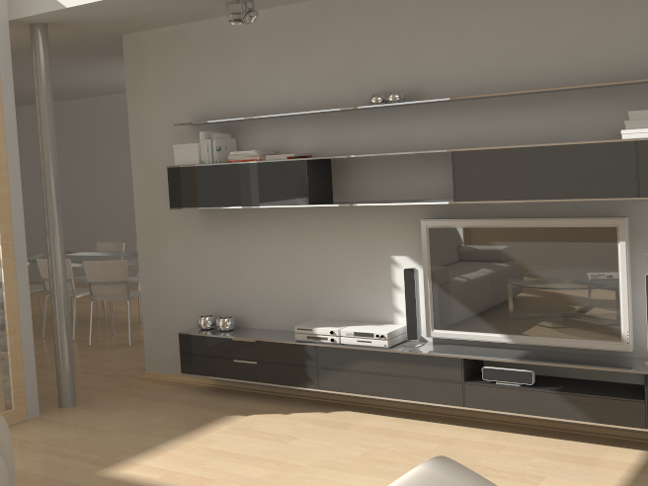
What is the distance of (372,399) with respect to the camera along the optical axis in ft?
19.2

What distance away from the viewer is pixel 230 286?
6.40m

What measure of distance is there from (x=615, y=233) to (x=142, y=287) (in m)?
3.69

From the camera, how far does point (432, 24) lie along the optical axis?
532cm

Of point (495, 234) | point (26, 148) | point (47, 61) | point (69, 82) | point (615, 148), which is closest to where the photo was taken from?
point (615, 148)

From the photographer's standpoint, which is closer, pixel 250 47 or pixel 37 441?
pixel 37 441

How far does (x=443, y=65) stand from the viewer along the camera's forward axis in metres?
5.31

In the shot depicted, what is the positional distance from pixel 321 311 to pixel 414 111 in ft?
4.97

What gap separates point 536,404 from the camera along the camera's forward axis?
4928 millimetres

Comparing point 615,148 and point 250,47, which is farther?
point 250,47

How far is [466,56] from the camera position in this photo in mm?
5221

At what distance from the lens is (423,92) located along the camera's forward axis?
17.7ft

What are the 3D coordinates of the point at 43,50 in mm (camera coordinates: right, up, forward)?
(-1933, 1326, 5946)

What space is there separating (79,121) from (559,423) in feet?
30.4

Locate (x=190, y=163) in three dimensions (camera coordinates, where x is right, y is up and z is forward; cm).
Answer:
(-94, 56, 611)

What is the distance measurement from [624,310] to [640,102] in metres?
1.13

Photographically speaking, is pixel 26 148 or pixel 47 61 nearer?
pixel 47 61

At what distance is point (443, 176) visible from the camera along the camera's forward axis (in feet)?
17.7

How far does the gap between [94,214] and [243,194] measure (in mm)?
7241

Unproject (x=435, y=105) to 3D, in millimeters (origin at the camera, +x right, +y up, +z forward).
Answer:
(681, 846, 5368)

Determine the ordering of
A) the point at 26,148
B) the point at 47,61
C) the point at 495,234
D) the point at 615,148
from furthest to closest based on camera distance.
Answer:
the point at 26,148, the point at 47,61, the point at 495,234, the point at 615,148

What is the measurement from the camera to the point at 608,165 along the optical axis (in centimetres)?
456

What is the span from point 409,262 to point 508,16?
1616 millimetres
